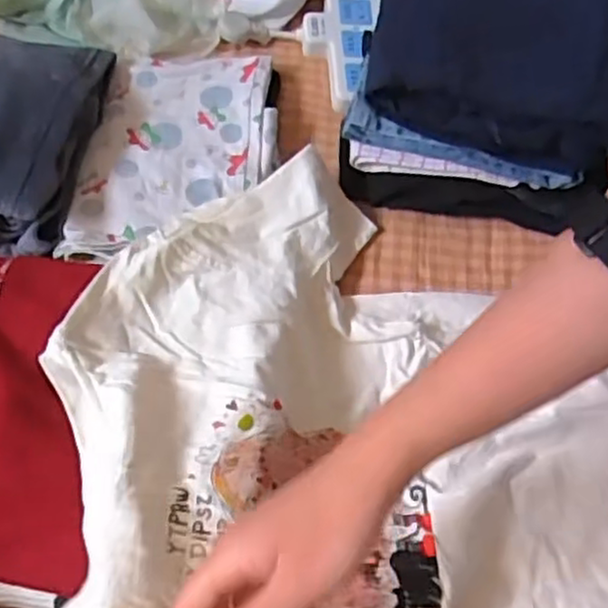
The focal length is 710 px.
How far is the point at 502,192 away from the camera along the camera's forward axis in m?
0.616

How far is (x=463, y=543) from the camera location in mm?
516

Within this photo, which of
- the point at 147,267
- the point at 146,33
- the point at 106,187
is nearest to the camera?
the point at 147,267

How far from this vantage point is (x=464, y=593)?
1.652 feet

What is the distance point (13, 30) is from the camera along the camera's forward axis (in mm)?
701

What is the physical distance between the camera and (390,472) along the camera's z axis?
1.086 feet

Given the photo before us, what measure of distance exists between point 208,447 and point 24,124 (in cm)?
30.7

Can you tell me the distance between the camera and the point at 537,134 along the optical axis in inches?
21.01

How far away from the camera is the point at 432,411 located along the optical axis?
1.076ft

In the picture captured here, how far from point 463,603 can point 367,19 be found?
1.804ft

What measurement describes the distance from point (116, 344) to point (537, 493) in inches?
12.98

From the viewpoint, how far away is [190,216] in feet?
1.928

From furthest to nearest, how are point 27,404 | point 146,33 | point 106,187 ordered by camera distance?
point 146,33 > point 106,187 > point 27,404

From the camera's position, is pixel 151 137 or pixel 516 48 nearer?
pixel 516 48

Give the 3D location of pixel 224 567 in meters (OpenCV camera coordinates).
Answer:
(-0.036, 0.120, 0.346)

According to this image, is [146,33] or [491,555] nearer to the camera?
[491,555]

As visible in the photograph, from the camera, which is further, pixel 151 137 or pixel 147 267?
pixel 151 137

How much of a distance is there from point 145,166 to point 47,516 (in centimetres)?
29.4

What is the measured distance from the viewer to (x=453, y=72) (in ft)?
1.752

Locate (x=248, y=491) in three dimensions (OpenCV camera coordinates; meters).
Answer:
(-0.034, 0.115, 0.465)

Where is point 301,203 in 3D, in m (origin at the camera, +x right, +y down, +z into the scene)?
(-0.001, -0.088, 0.600)

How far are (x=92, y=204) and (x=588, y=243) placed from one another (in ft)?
1.395

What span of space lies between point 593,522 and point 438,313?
198 mm
